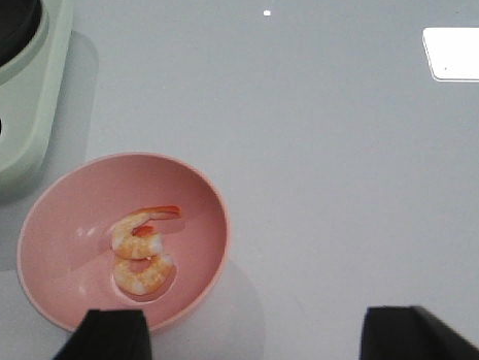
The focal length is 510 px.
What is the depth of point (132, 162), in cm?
36.1
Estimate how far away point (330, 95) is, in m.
0.47
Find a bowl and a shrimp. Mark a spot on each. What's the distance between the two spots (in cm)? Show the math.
Bowl: pixel (65, 257), depth ≈ 35.1 cm
Shrimp: pixel (134, 240), depth ≈ 36.1 cm
Gap in the image plane ≈ 4.6 cm
Depth gap = 36.1 - 35.1 = 1.0 cm
Distance = √(gap in the image plane² + depth gap²) = √(4.6² + 1.0²) = 4.7 cm
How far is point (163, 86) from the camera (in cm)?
47.9
